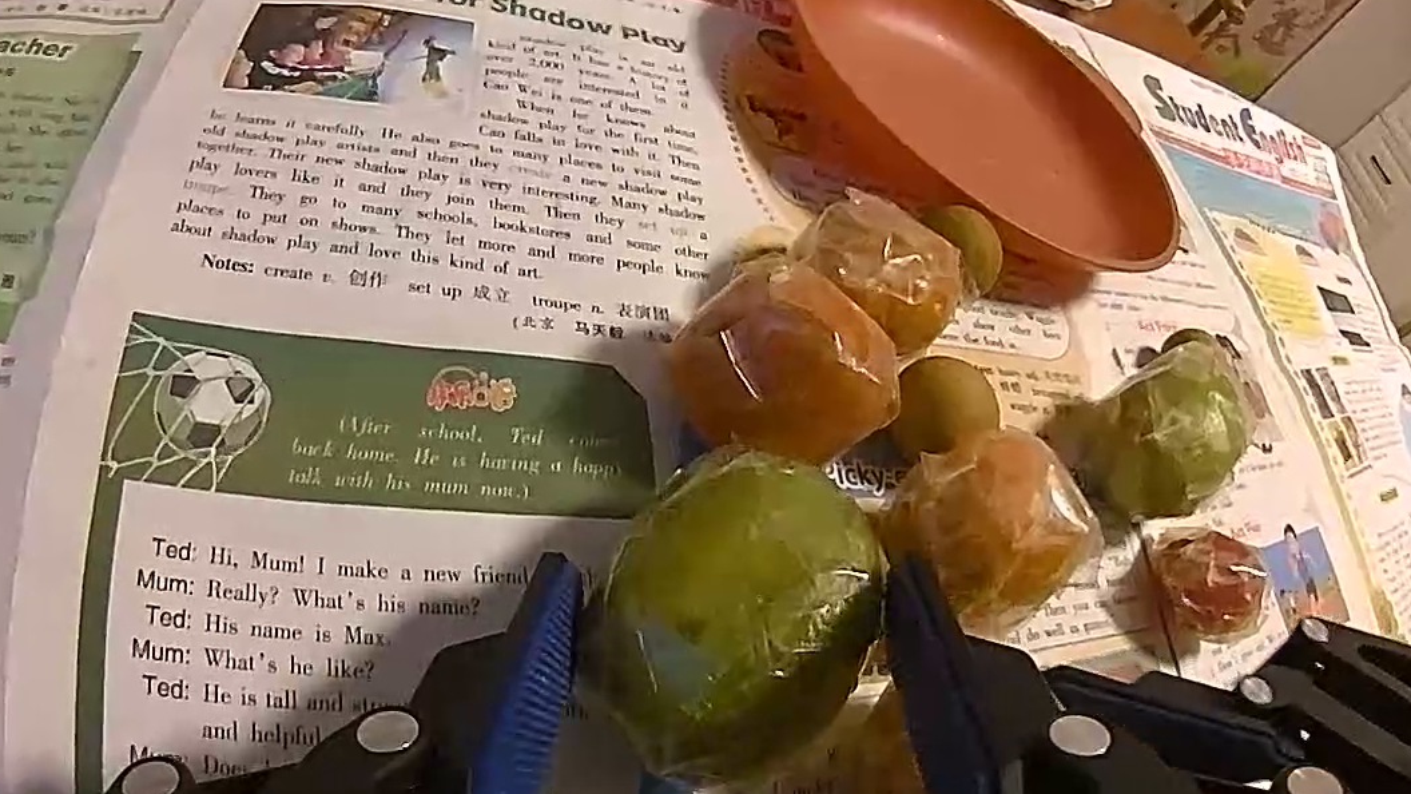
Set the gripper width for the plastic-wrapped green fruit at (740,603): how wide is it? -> 3.9 cm
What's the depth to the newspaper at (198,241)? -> 13.7 cm
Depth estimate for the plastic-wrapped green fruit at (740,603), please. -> 11.0 cm
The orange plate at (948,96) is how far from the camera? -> 26.8 cm
